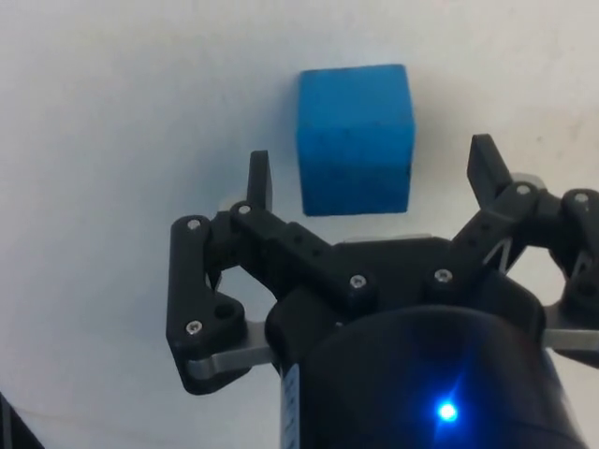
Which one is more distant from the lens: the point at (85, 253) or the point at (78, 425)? the point at (78, 425)
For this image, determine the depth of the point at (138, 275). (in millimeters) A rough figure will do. approximately 377 millimeters
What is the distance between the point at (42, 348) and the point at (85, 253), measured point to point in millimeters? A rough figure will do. approximately 120 millimeters
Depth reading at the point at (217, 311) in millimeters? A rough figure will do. approximately 150 millimeters
